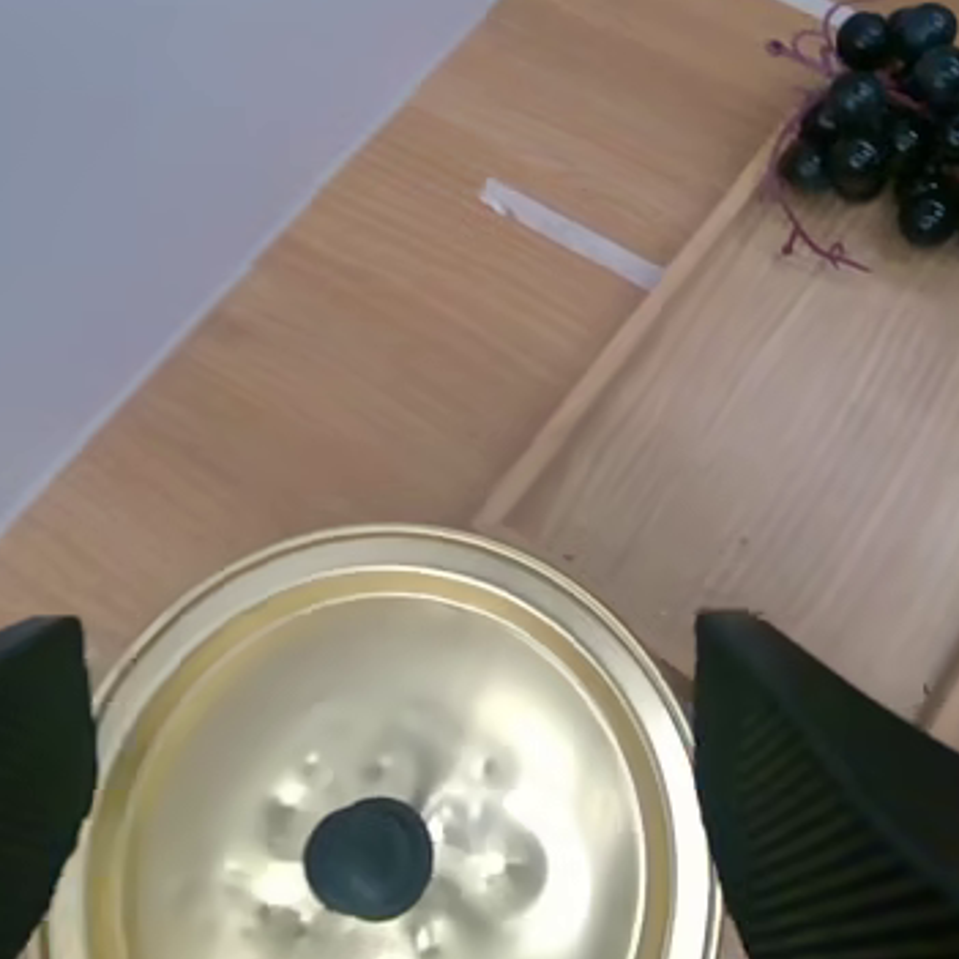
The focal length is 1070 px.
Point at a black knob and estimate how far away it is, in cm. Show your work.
Pixel: (367, 853)
Endpoints: (304, 859), (433, 859)
Apparent size = 433 - 304 = 129 px
Physical size ≈ 2.6 cm
Depth = focal length * physical size / apparent size = 1070 * 2.6 / 129 = 21.6 cm
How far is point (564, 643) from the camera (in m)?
0.238
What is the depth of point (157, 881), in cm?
21.2
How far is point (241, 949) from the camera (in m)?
0.207
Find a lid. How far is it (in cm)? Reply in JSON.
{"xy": [397, 807], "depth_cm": 22.2}
